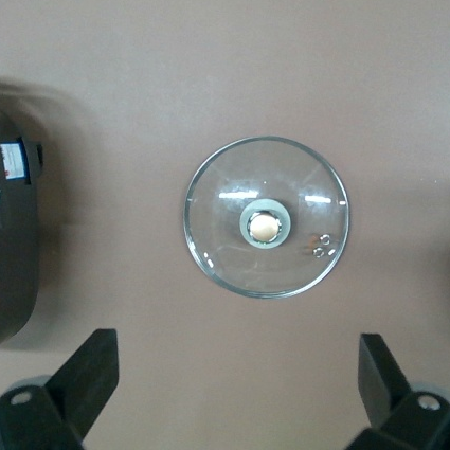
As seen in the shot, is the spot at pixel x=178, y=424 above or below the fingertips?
below
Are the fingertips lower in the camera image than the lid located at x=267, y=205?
yes
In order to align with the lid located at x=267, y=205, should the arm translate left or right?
right
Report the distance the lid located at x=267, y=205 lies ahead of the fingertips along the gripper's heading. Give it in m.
0.401
